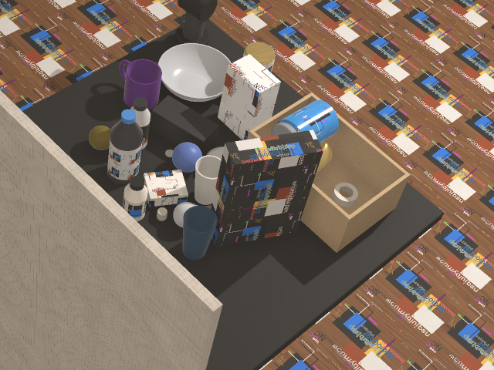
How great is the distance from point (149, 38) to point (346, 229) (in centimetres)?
157.9

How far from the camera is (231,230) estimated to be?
6.946 feet

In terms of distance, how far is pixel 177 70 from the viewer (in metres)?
2.45

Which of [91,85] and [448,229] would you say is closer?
[91,85]

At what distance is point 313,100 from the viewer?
2.31m

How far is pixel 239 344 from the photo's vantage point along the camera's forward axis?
79.20 inches

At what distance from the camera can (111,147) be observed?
214.6 centimetres

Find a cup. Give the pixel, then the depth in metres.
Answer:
(197, 230), 2.124 metres

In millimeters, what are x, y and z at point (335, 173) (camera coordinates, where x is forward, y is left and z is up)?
(2328, -202, 26)

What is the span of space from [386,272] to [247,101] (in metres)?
0.97

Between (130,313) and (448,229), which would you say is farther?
(448,229)

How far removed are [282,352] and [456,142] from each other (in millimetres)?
1046

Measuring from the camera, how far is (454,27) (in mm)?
3778

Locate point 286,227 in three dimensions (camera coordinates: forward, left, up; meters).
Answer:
(2.177, -0.085, -0.090)

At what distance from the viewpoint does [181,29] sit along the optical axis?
250.0 centimetres

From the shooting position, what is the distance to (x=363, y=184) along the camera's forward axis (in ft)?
7.62

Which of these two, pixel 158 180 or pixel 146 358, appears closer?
pixel 146 358

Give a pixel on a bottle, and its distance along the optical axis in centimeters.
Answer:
(125, 149), 212.5 centimeters

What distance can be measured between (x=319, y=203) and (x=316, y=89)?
4.462ft
